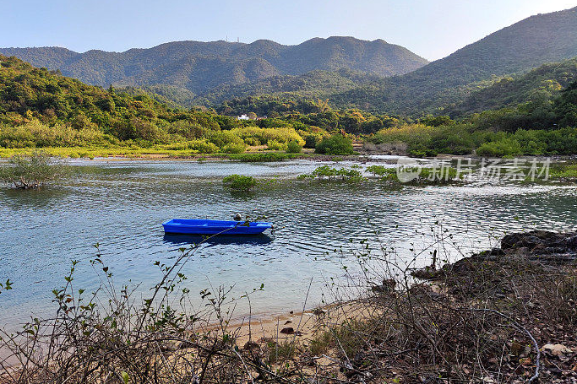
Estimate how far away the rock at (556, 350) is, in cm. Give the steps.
Edge pixels: (541, 349), (570, 349)
True size ≈ 28.7 cm
Apparent size = 570 - 541 = 29 px
Focal length ≈ 360 px
Distance = focal length × true size / apparent size = 360 × 28.7 / 29 = 356.3 cm
